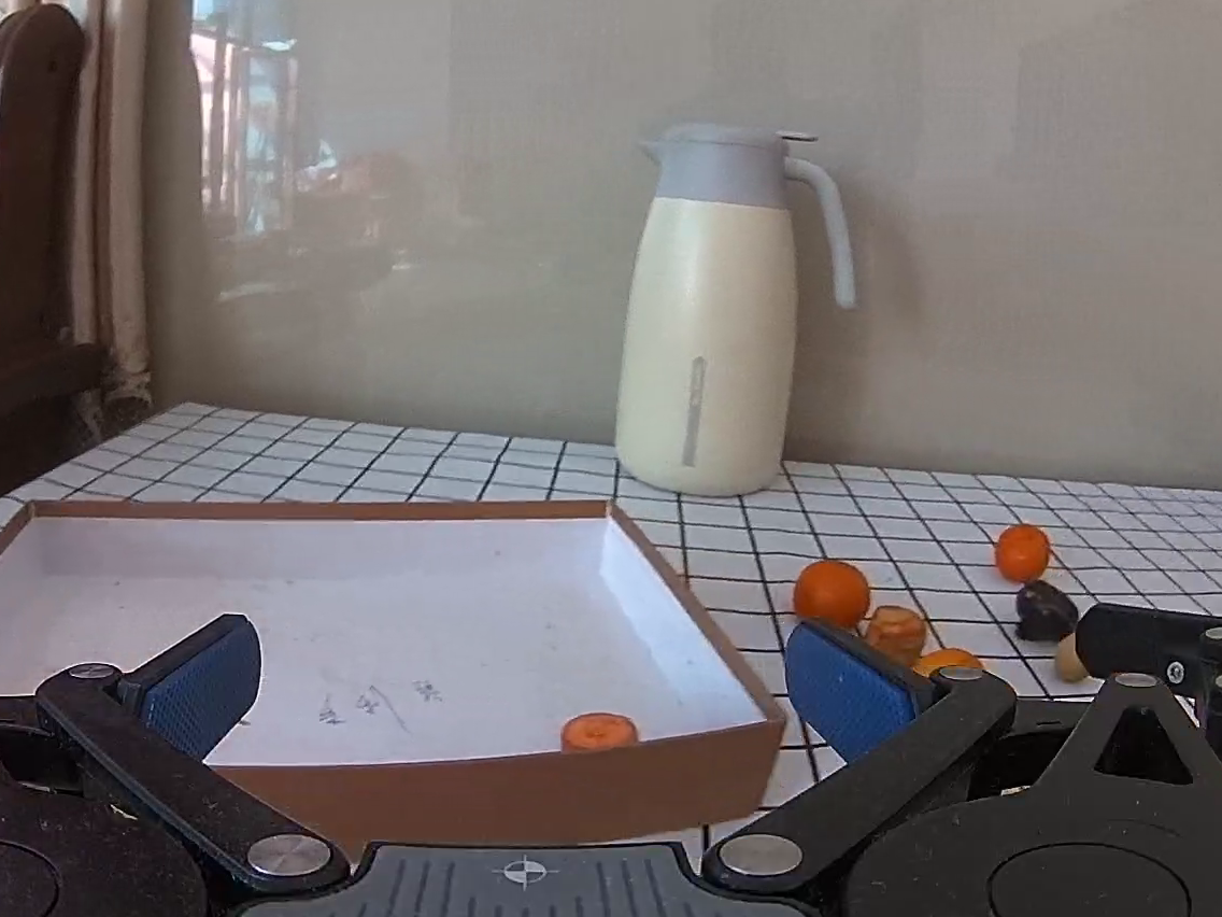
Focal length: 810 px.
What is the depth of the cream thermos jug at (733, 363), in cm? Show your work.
True size ≈ 26.8 cm
Opposite edges: (719, 494), (760, 130)
Size in the image = sqrt((760 - 719)^2 + (494 - 130)^2) = 366 px
Distance = focal length * true size / size in the image = 810 * 26.8 / 366 = 59.3 cm
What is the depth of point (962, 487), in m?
0.629
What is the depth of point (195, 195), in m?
0.736
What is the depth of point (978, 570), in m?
0.475
